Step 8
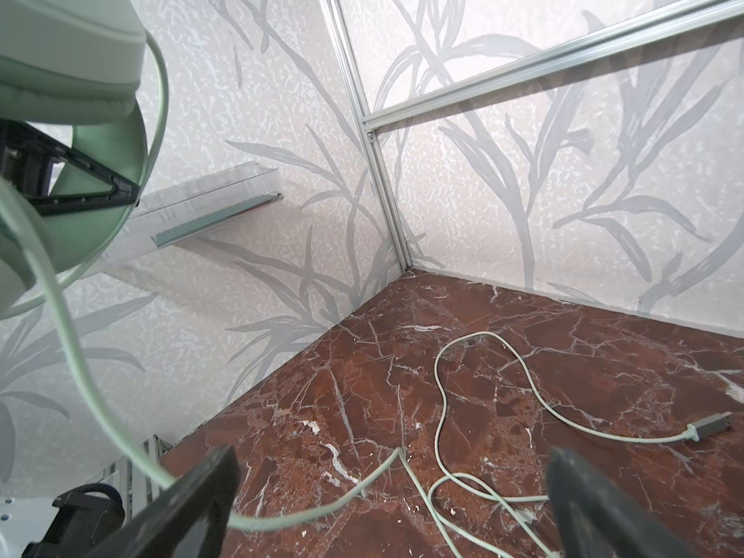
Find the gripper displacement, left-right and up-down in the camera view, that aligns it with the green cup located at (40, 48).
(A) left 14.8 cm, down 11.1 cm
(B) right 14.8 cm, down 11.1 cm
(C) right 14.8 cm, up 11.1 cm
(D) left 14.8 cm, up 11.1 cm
D
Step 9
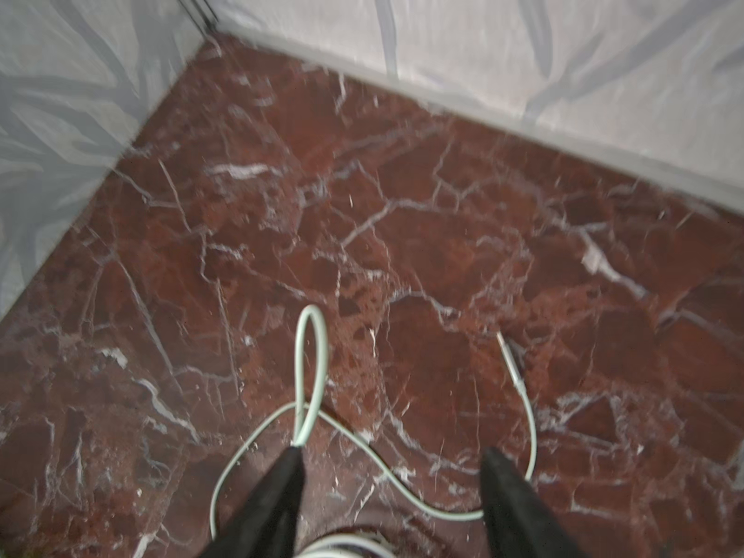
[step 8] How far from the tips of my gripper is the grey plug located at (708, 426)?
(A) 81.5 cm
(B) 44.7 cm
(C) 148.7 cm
B
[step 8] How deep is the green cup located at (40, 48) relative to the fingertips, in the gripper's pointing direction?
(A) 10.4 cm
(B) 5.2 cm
A
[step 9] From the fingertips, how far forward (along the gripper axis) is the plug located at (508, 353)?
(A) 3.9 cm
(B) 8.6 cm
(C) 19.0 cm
C
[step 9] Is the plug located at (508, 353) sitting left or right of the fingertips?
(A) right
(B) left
A
